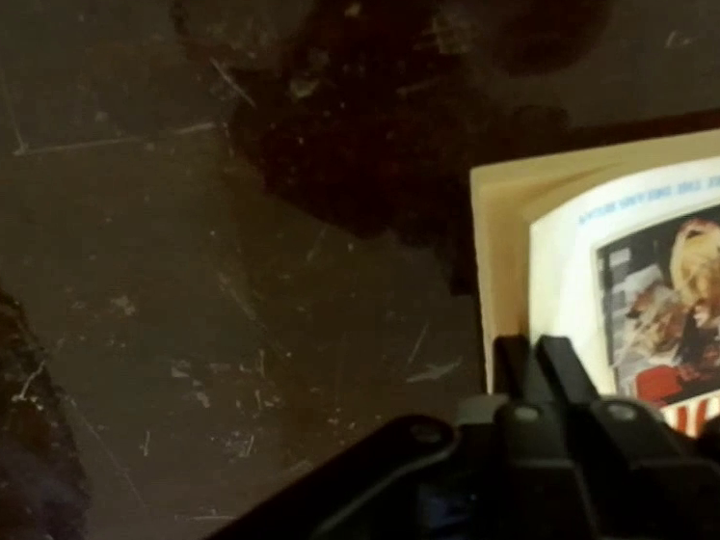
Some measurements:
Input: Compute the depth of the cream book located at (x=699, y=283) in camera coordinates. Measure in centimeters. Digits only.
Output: 16.0
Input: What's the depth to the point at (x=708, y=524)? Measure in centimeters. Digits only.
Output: 8.6
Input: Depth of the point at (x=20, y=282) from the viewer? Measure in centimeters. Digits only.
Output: 18.5
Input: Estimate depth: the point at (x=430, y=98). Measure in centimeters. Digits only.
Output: 16.7
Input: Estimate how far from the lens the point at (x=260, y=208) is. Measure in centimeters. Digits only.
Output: 17.8
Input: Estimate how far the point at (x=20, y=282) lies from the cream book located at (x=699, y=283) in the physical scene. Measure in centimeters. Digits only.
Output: 16.6
